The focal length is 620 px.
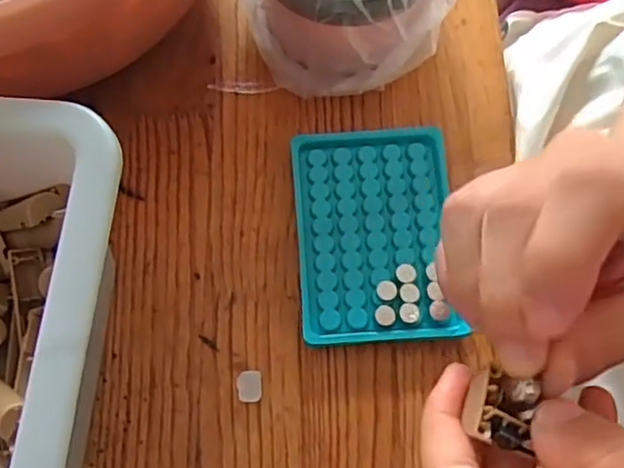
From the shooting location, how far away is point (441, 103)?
417 millimetres

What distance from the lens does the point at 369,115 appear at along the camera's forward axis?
41.1 centimetres

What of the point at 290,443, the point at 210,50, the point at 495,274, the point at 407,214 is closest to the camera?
the point at 495,274

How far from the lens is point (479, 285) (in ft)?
0.554

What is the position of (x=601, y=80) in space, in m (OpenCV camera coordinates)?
(0.178, -0.094, 0.391)

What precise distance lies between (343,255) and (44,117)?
18.3 centimetres

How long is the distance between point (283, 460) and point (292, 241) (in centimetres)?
12.7

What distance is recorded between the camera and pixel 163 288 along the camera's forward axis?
0.374 metres

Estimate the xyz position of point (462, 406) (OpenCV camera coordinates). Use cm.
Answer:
(4.1, 4.7, 17.1)

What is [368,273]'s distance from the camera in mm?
369

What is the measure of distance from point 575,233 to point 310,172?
0.852ft

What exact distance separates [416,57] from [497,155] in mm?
82

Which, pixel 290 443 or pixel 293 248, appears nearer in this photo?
pixel 290 443

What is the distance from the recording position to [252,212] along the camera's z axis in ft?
1.284

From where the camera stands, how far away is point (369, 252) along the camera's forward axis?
0.373 m

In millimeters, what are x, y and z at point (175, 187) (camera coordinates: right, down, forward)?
(-88, -30, 398)

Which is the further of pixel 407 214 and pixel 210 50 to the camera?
pixel 210 50

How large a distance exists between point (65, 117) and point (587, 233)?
21.9 centimetres

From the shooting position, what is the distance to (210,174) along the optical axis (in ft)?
1.318

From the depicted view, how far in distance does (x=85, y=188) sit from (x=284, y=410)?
0.553 feet

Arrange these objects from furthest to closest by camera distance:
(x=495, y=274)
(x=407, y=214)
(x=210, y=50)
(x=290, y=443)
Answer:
(x=210, y=50) → (x=407, y=214) → (x=290, y=443) → (x=495, y=274)

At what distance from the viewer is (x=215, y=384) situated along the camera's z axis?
1.163ft

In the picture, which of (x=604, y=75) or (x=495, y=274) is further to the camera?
(x=604, y=75)
